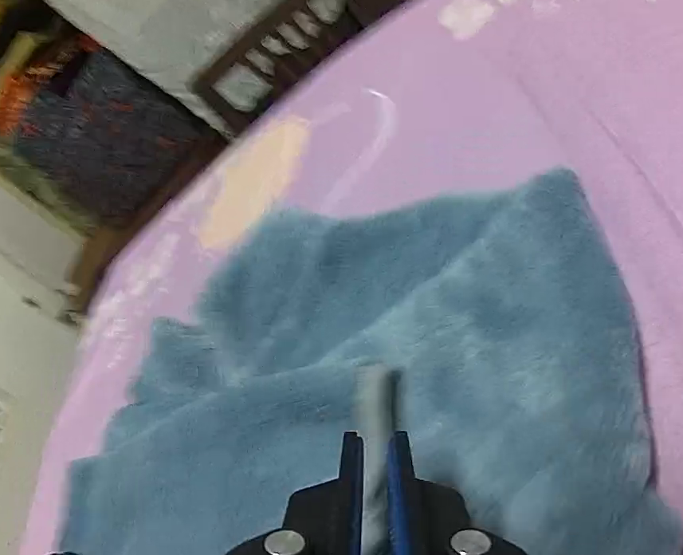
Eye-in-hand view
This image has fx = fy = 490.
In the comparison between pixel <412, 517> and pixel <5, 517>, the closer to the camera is pixel <412, 517>.
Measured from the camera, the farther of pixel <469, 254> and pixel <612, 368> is pixel <469, 254>.
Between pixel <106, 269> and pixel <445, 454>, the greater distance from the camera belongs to pixel <106, 269>.
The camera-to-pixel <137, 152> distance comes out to 1.330 m.
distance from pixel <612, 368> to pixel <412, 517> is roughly 0.068 m
